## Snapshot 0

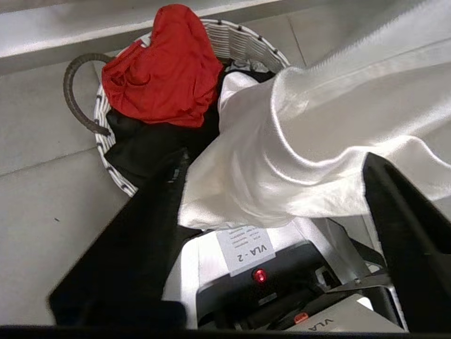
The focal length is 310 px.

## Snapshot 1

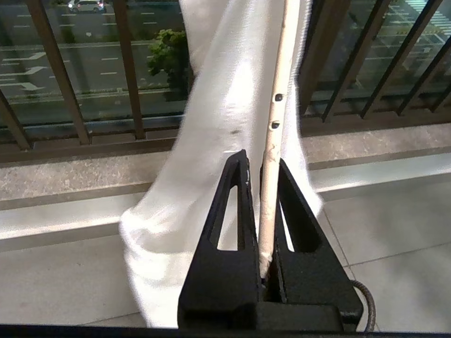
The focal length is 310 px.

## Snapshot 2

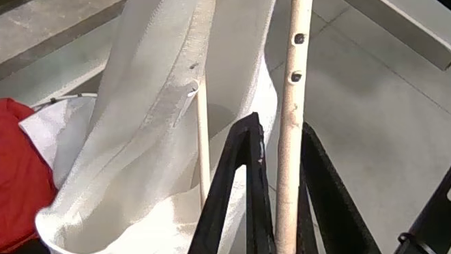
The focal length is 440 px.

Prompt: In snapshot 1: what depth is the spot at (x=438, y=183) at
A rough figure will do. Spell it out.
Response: one hundred twenty centimetres

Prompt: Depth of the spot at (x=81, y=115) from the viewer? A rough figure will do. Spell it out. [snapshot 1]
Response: sixty-eight centimetres

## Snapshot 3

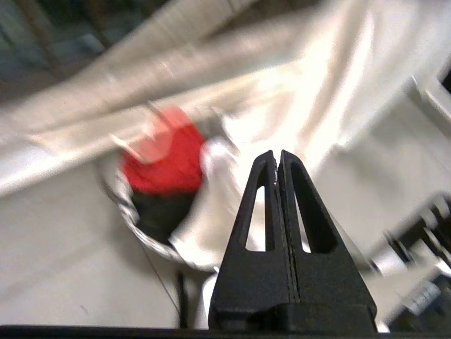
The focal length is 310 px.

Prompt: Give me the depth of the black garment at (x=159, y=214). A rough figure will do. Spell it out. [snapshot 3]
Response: sixty-seven centimetres

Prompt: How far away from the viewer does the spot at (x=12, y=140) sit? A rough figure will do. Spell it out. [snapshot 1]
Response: seventy centimetres

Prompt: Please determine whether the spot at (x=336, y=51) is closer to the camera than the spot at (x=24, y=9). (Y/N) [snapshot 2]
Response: N

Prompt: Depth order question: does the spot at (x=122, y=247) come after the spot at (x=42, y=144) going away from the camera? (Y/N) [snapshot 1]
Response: Y

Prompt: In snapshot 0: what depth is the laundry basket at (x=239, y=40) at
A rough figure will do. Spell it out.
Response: fifty-nine centimetres

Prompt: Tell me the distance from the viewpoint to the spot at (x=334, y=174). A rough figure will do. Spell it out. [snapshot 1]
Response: ninety-nine centimetres

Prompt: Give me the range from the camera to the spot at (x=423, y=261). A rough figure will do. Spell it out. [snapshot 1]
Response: ninety-nine centimetres

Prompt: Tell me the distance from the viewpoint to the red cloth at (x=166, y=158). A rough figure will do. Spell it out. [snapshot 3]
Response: sixty-nine centimetres

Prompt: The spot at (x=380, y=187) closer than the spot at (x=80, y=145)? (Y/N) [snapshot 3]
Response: N

